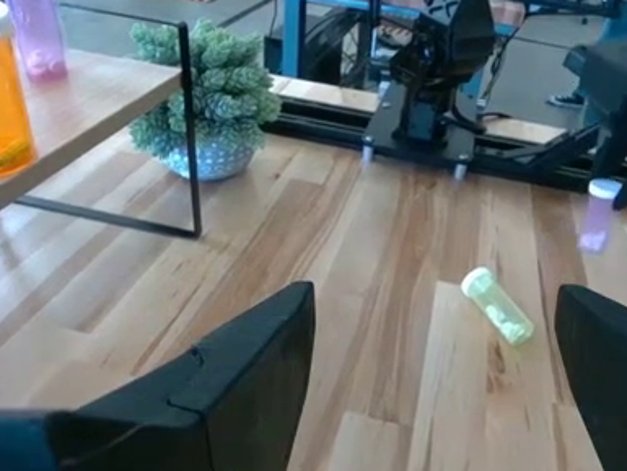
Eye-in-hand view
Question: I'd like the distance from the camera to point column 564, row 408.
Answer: Maybe 33.3 cm.

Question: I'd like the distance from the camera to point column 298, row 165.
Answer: Maybe 58.2 cm.

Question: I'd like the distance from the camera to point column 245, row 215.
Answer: Maybe 50.2 cm.

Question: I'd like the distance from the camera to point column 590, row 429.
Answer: Maybe 8.7 cm.

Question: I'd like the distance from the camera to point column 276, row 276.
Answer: Maybe 43.4 cm.

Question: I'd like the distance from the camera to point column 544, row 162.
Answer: Maybe 55.9 cm.

